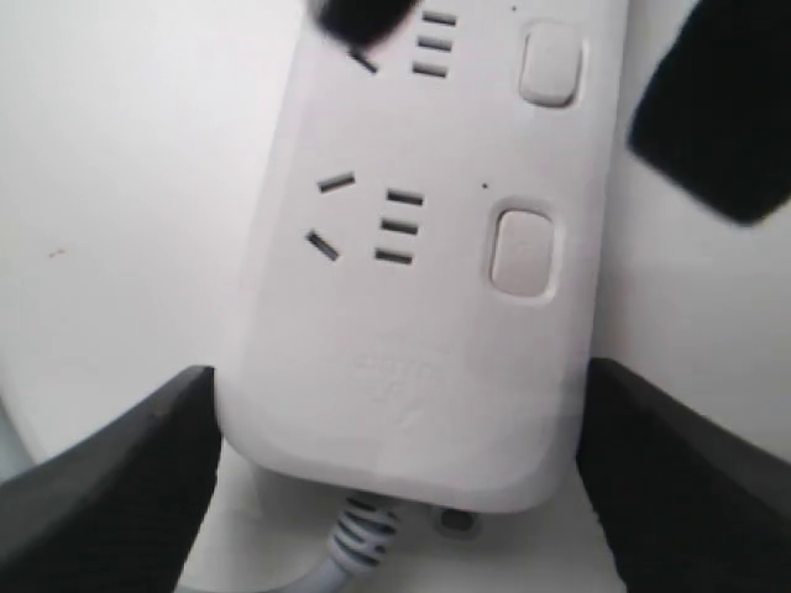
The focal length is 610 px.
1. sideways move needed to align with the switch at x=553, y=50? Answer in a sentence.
In the left-right direction, the switch at x=553, y=50 is displaced from the claw by 1.2in right.
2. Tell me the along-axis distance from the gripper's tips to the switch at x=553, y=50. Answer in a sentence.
Along the gripper's pointing direction, the switch at x=553, y=50 lies ahead of the fingertips by 1.2in.
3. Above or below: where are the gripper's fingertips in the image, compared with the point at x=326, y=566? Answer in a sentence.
In the image, the gripper's fingertips are above the point at x=326, y=566.
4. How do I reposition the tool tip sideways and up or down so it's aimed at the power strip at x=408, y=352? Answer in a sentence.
The alignment correction needed for the power strip in the gripper's own frame is 0.0in right and 0.8in up.
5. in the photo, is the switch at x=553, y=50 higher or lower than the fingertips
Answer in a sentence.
The switch at x=553, y=50 is higher in the photo.
